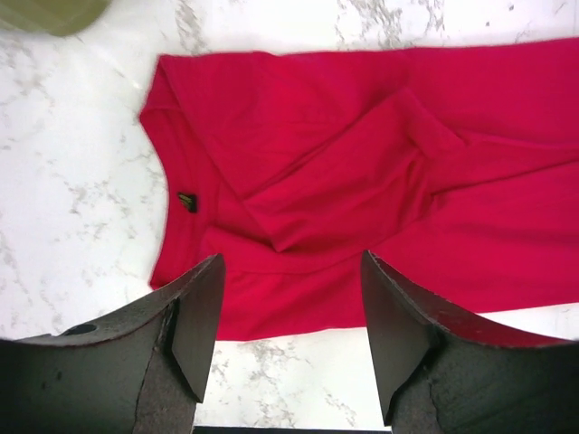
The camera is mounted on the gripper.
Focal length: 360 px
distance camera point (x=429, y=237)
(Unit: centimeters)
30.0 cm
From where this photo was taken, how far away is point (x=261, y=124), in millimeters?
297 mm
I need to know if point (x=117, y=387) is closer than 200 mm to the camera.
yes
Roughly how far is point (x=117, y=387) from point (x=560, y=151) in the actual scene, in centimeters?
35.8 cm
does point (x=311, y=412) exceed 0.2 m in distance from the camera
yes
